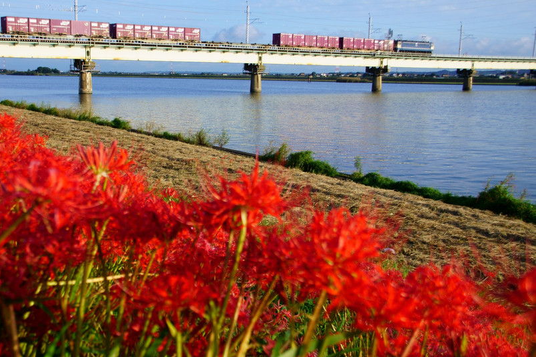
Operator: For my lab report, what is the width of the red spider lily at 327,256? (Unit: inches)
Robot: 5.9 inches.
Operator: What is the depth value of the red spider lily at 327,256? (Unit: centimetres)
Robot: 79.8 centimetres.
